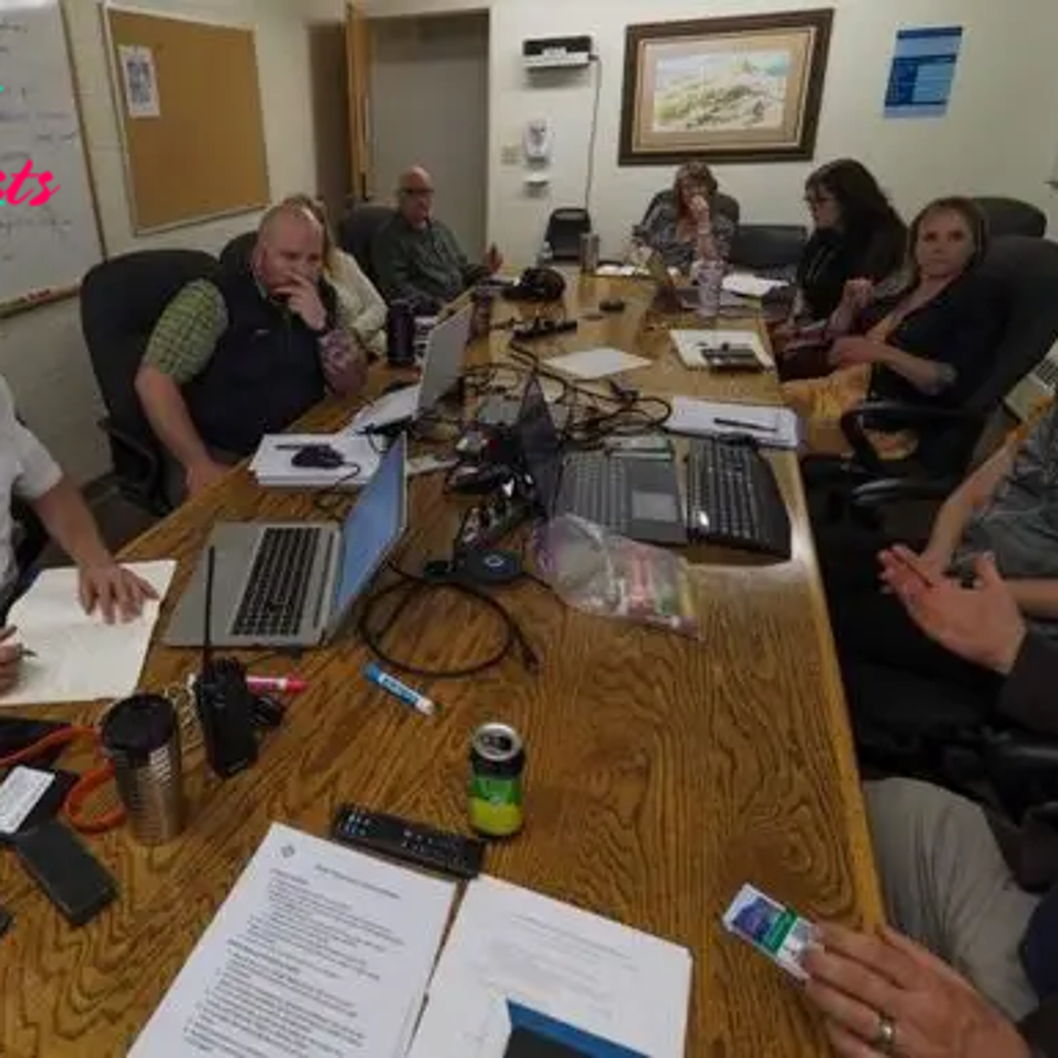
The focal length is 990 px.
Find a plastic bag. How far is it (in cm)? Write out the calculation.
Position in the image: (616, 575)
Edge pixels: (534, 537), (696, 614)
Size in the image = √((696 - 534)² + (614 - 537)²) = 179 px
Actual size ≈ 24.4 cm
Depth = focal length × actual size / size in the image = 990 × 24.4 / 179 = 134.9 cm
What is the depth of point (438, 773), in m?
1.024
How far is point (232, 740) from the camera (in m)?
1.023
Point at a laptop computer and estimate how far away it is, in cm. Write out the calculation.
Position in the image: (295, 570)
Edge pixels: (169, 644), (405, 504)
Size in the image = √((405 - 169)² + (644 - 504)²) = 274 px
Actual size ≈ 36.3 cm
Depth = focal length × actual size / size in the image = 990 × 36.3 / 274 = 131.2 cm
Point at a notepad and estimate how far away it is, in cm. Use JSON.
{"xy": [81, 641], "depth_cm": 122.7}
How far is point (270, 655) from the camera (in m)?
1.208
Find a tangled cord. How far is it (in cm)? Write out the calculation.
Position in the image: (427, 586)
Edge pixels: (361, 608), (537, 652)
Size in the image = √((537 - 361)² + (652 - 608)²) = 181 px
Actual size ≈ 24.6 cm
Depth = focal length × actual size / size in the image = 990 × 24.6 / 181 = 134.6 cm
